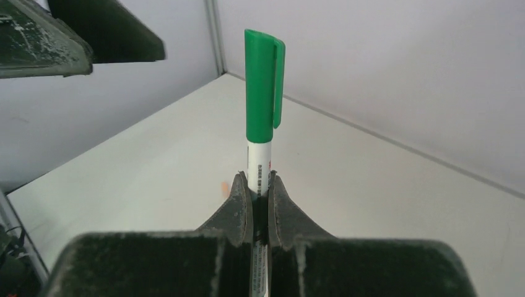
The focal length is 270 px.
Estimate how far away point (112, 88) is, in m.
0.751
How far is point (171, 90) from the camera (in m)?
0.904
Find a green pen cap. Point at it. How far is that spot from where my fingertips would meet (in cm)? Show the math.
Where the fingertips would meet: at (261, 178), depth ≈ 14.9 cm
Green pen cap: at (263, 46), depth ≈ 9.1 cm
Forward = object depth - fingertip depth = 9.1 - 14.9 = -5.8 cm
Right of the fingertips ≈ 0.1 cm
Down from the fingertips ≈ -5.2 cm
Total distance = sqrt(forward^2 + right^2 + down^2) = sqrt((-5.8)^2 + 0.1^2 + (-5.2)^2) = 7.8 cm
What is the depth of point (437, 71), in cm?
55.0
